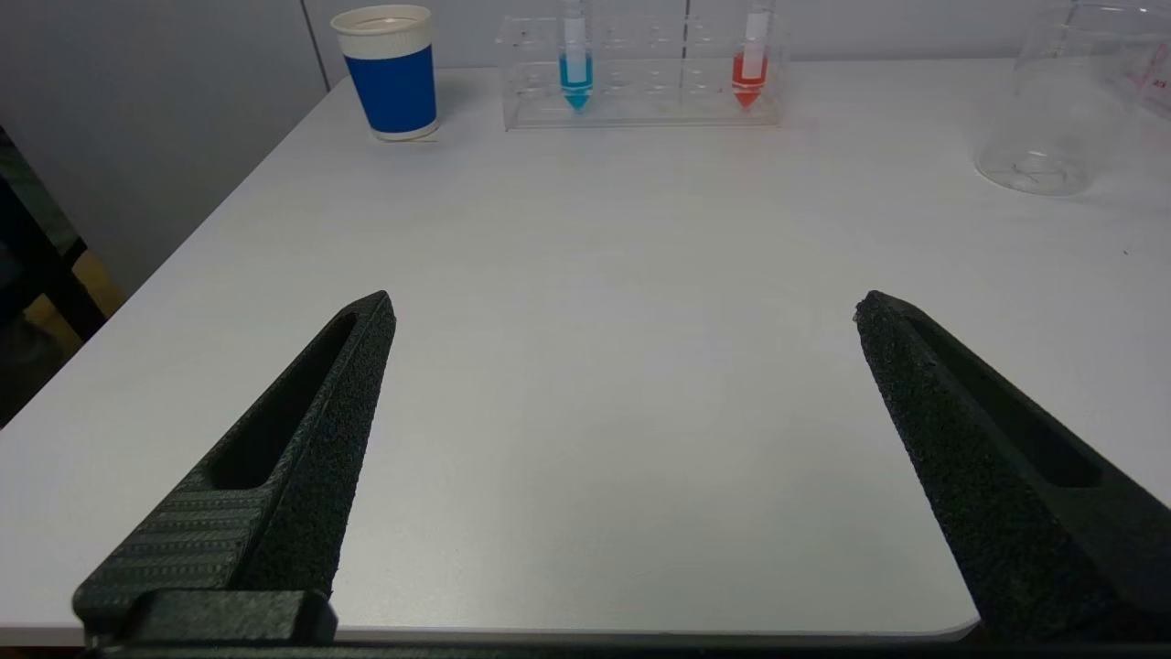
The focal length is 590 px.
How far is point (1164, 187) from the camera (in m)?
0.413
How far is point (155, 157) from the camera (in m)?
0.751
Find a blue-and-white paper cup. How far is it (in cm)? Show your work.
Pixel: (384, 33)
Edge pixels: (351, 75), (432, 70)
Size in pixels = sqrt((432 - 351)^2 + (75 - 70)^2) = 81 px
True size: about 6.5 cm
Depth = focal length * true size / size in pixels = 590 * 6.5 / 81 = 47.3 cm
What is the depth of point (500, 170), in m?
0.459
